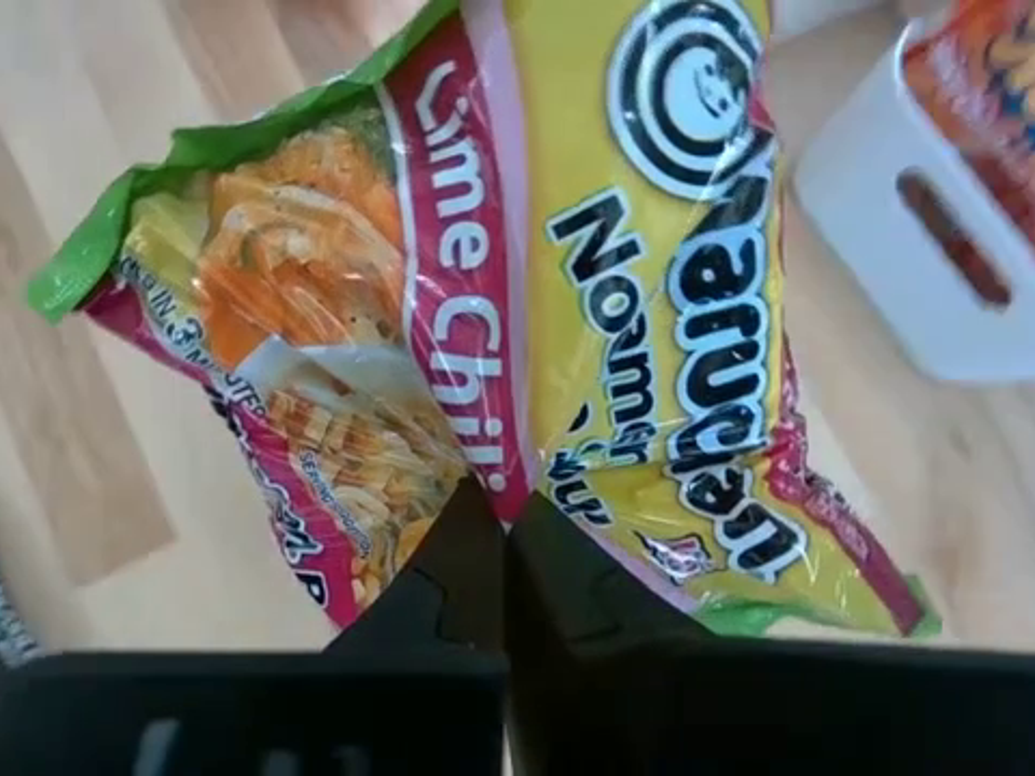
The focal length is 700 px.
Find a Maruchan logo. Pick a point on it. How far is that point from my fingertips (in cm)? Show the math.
Where the fingertips would meet: pixel (483, 513), depth: about 10.9 cm
Maruchan logo: pixel (682, 67), depth: about 8.0 cm
Ahead = object depth - fingertip depth = 8.0 - 10.9 = -2.9 cm
Right of the fingertips: about 2.0 cm
Down from the fingertips: about -5.6 cm
Distance = sqrt(ahead^2 + right^2 + down^2) = sqrt((-2.9)^2 + 2.0^2 + (-5.6)^2) = 6.6 cm
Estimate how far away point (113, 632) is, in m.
0.278
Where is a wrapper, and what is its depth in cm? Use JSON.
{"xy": [447, 261], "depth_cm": 8.8}
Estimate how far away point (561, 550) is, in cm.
7.8
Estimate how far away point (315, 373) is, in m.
0.100
